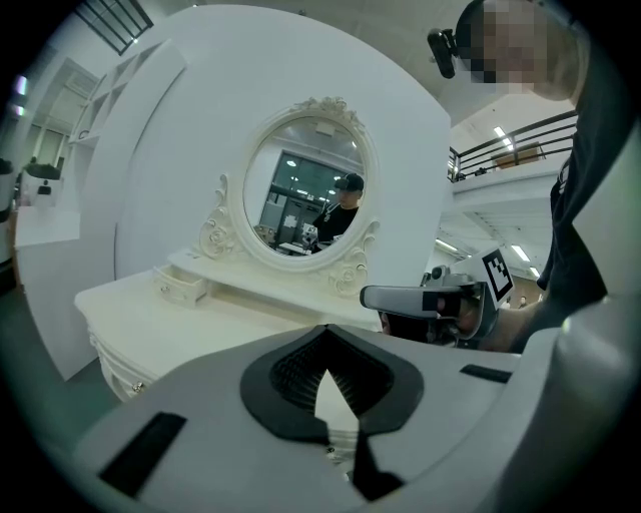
Depth reading at the box located at x=182, y=286, in cm? Number only.

32.2

Depth reading at point x=271, y=310, in cm? Number only.

50.7

Depth reading at point x=433, y=325, in cm? Number only.

15.1

